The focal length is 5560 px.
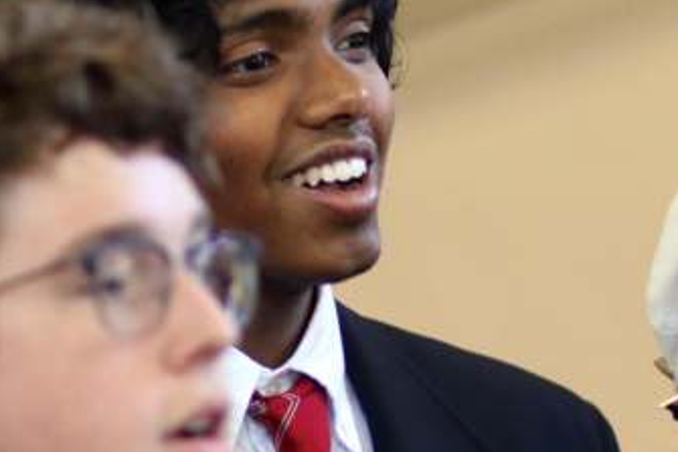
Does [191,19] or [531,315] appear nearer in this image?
[191,19]

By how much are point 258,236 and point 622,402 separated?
9105 millimetres

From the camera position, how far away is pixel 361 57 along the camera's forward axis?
604 centimetres

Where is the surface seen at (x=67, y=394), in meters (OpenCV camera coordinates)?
(-0.20, 0.13, 4.19)

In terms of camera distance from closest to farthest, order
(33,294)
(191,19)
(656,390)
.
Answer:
(33,294), (191,19), (656,390)

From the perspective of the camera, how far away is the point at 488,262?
1580 centimetres

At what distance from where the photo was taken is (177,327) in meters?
4.27

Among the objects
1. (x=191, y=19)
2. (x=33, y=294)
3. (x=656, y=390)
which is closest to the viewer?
(x=33, y=294)

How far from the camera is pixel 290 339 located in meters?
5.88

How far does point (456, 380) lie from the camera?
618cm

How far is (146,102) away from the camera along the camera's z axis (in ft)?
14.7

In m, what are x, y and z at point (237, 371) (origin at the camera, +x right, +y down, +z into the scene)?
(-0.10, 0.15, 5.72)

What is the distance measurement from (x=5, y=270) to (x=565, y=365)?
11.0m

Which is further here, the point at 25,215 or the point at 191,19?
the point at 191,19

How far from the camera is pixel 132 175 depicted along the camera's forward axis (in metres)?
4.40

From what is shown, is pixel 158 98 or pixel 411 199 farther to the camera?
pixel 411 199

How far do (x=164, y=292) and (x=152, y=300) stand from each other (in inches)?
0.6

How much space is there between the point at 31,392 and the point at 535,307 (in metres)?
11.3

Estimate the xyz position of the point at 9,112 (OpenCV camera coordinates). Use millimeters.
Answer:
(-258, -89, 4356)

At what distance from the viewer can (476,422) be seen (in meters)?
6.09

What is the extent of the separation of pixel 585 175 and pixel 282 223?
9538 mm

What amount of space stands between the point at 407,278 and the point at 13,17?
38.2 feet

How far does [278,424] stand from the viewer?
5.75 metres
